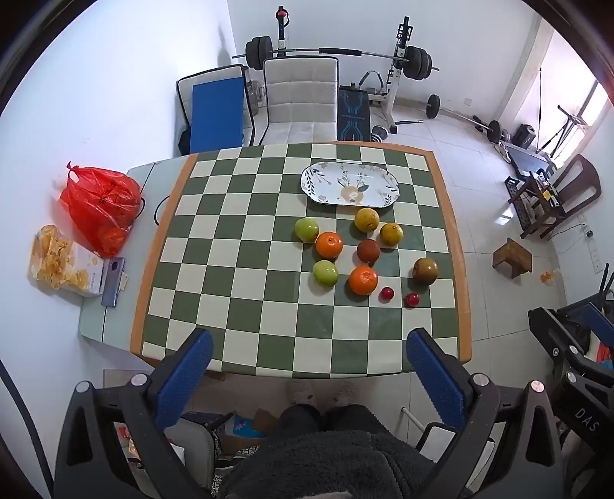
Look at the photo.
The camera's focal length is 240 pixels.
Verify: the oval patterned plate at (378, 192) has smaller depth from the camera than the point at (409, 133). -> Yes.
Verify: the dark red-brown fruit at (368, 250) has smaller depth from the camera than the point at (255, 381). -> Yes.
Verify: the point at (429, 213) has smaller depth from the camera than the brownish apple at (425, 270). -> No.
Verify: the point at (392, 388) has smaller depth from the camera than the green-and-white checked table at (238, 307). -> No.
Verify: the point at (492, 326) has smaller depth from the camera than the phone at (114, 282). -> No.
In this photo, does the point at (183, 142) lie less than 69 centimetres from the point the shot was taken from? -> No.
